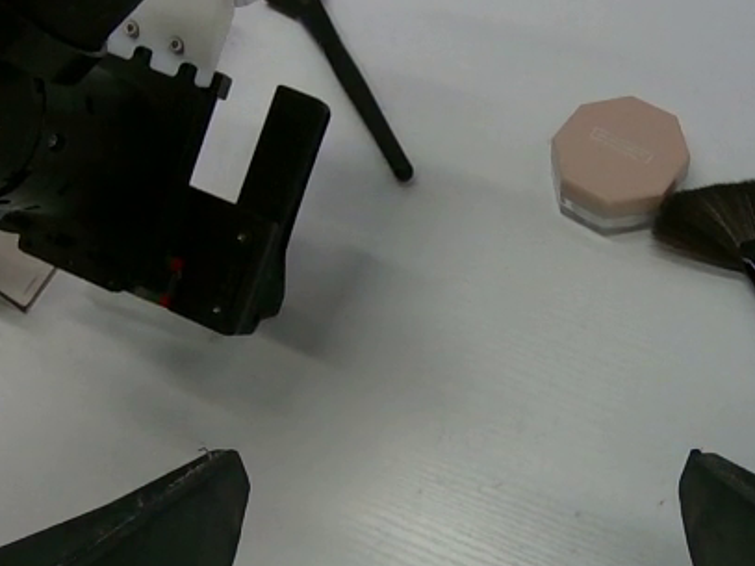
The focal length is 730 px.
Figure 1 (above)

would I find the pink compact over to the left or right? Right.
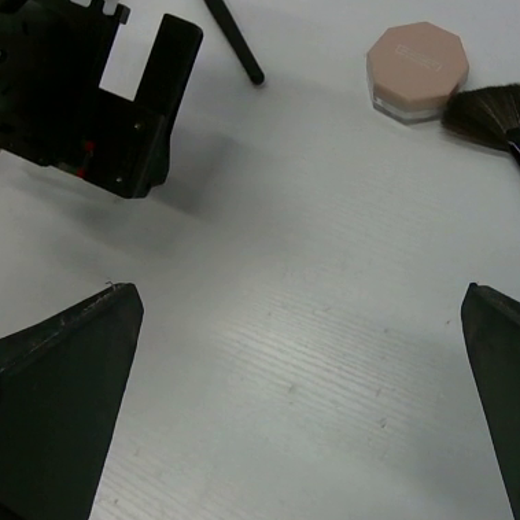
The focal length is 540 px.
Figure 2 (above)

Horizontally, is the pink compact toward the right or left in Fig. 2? Right.
